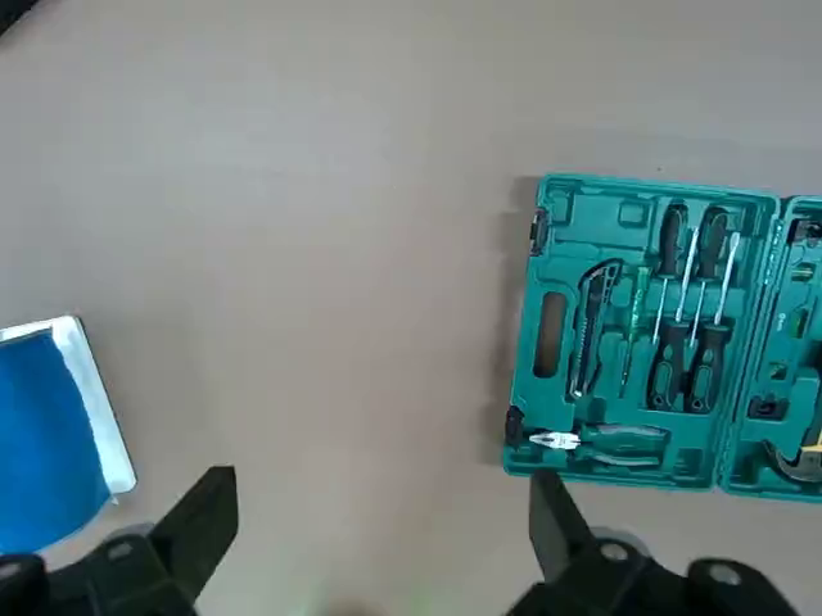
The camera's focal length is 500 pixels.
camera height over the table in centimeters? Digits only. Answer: 58.3
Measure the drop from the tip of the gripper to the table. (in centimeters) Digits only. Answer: 44.2
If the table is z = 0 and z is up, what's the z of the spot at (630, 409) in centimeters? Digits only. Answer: 2.3
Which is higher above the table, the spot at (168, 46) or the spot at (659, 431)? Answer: spot at (659, 431)
